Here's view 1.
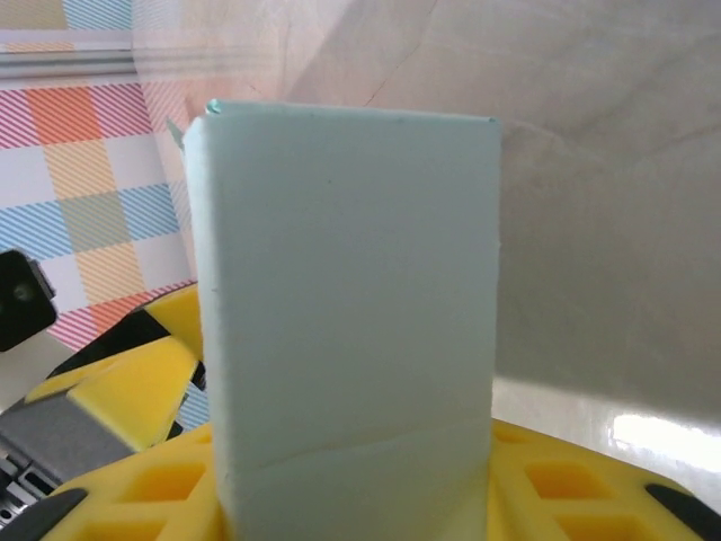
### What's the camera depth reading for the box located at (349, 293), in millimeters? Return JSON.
{"value_mm": 59}

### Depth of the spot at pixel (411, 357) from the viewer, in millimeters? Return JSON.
{"value_mm": 64}

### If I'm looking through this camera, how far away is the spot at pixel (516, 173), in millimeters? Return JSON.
{"value_mm": 111}

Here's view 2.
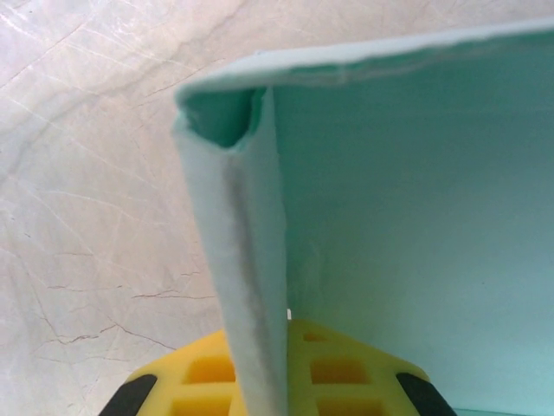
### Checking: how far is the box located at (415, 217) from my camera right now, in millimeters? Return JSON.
{"value_mm": 121}

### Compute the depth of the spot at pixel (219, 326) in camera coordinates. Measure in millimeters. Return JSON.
{"value_mm": 141}

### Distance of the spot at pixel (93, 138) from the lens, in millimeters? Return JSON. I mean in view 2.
{"value_mm": 177}

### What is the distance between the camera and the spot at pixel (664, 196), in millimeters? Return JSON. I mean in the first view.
{"value_mm": 83}

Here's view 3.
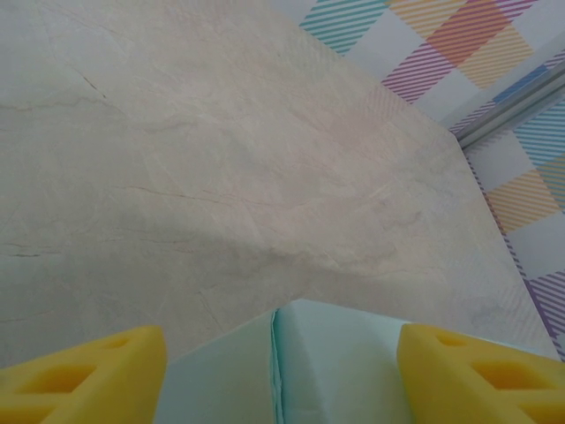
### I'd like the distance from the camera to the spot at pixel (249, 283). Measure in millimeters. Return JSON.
{"value_mm": 210}

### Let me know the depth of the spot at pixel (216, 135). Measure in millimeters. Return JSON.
{"value_mm": 255}

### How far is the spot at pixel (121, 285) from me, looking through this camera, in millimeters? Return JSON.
{"value_mm": 165}

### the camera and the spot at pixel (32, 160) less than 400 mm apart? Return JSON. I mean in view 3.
{"value": true}

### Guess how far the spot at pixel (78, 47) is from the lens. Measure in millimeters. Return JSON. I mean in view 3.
{"value_mm": 217}

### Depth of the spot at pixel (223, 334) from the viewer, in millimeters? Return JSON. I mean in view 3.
{"value_mm": 182}

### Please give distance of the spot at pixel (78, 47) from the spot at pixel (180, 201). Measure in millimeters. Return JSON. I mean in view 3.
{"value_mm": 119}

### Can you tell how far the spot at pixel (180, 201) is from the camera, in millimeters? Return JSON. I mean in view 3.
{"value_mm": 208}

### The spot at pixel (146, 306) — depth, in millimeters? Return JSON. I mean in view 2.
{"value_mm": 154}

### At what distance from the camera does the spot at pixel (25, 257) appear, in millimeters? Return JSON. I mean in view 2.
{"value_mm": 181}

